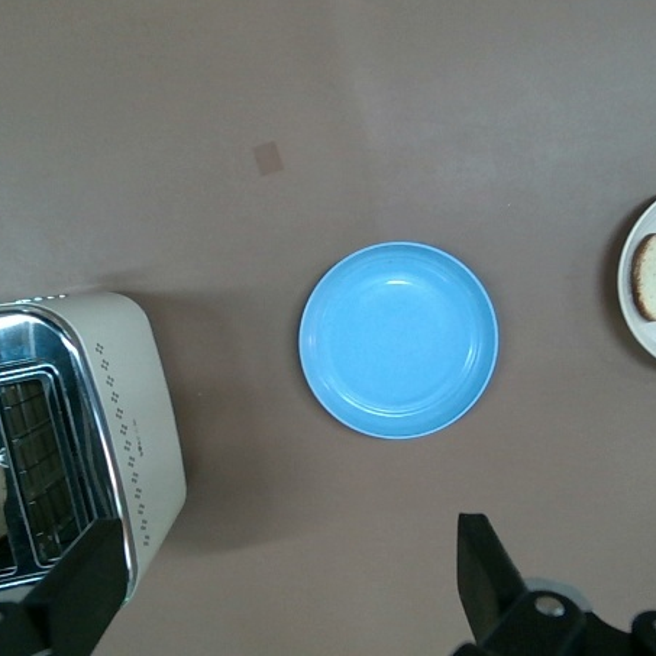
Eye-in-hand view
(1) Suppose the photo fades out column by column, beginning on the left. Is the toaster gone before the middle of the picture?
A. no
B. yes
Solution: B
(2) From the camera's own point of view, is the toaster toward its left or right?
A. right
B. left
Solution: B
